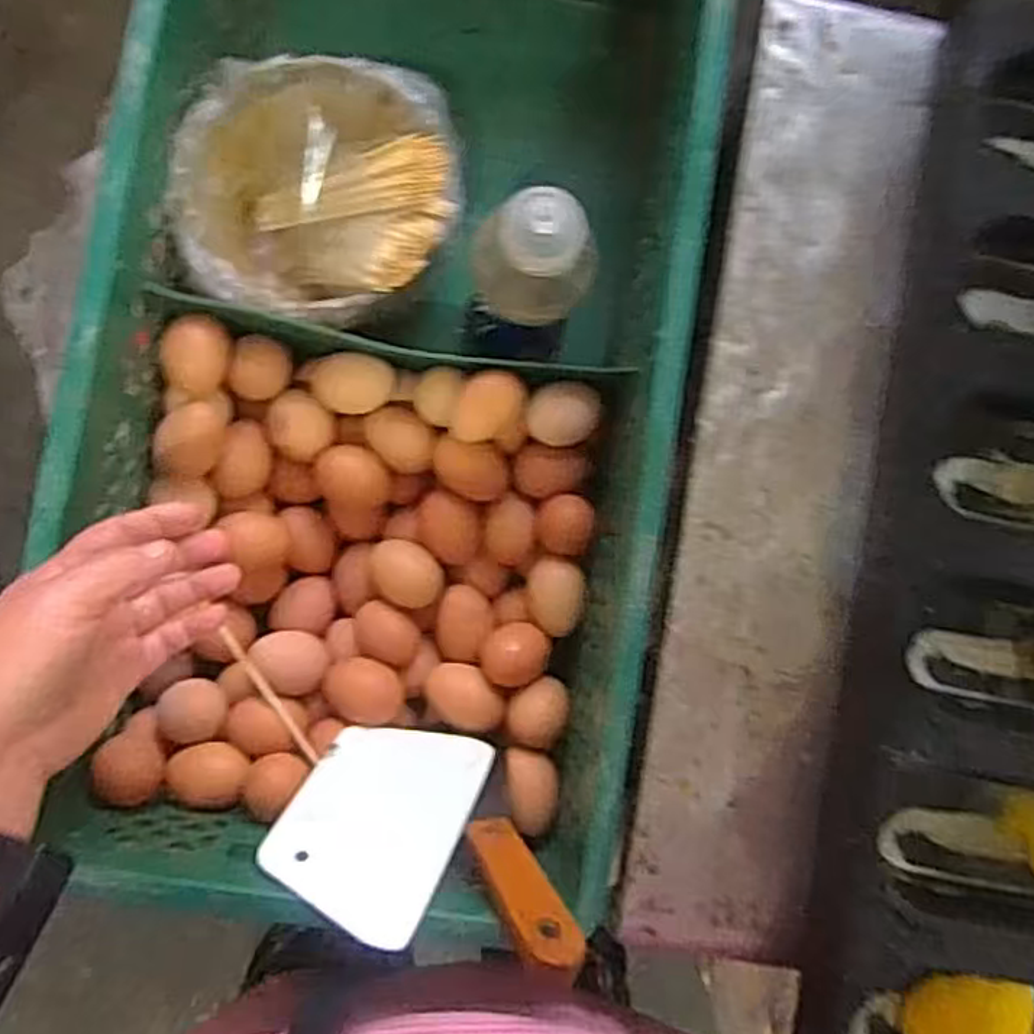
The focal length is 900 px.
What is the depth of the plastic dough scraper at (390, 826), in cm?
51.7
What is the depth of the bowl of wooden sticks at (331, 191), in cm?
58.6
